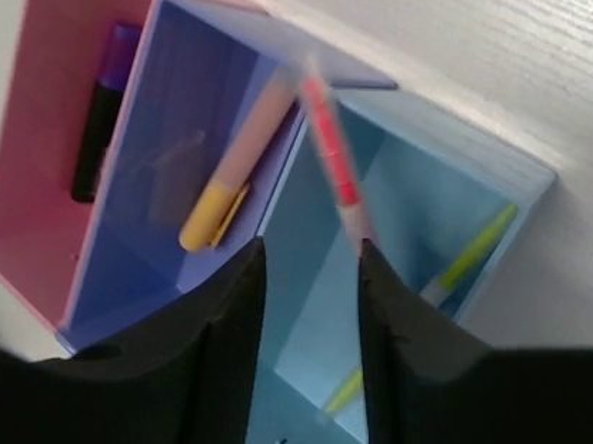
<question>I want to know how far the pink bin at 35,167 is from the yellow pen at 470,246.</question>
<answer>around 0.220 meters</answer>
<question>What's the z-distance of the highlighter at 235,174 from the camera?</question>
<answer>around 0.262 meters</answer>
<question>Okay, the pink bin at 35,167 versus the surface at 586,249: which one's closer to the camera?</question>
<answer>the surface at 586,249</answer>
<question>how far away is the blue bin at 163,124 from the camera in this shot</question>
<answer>around 0.238 meters</answer>
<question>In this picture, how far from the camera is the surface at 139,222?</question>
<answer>around 0.266 meters</answer>
